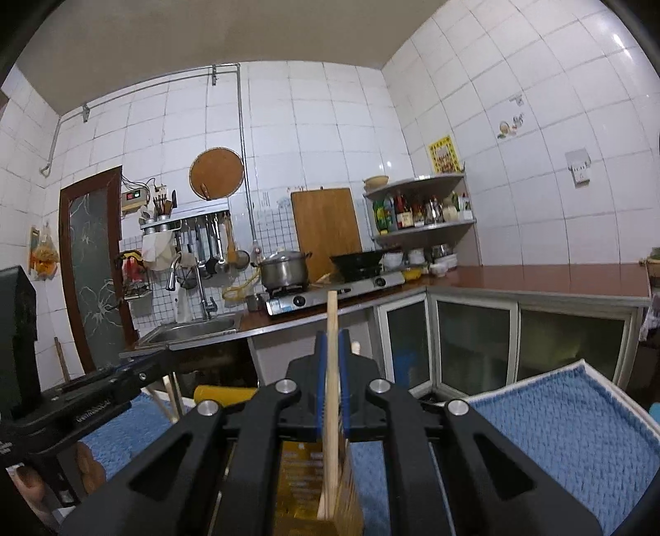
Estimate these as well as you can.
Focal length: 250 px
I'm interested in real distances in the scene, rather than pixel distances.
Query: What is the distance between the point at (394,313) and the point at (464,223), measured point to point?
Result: 0.882 m
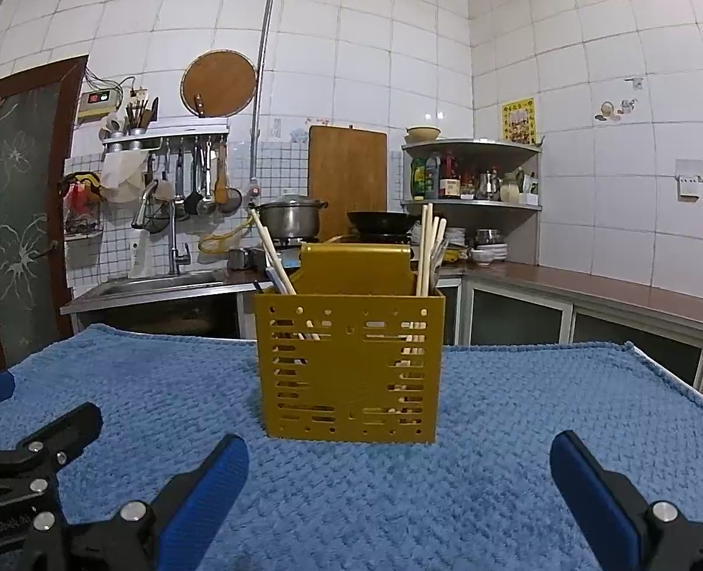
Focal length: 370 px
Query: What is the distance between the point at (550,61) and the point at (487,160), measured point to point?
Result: 0.719 m
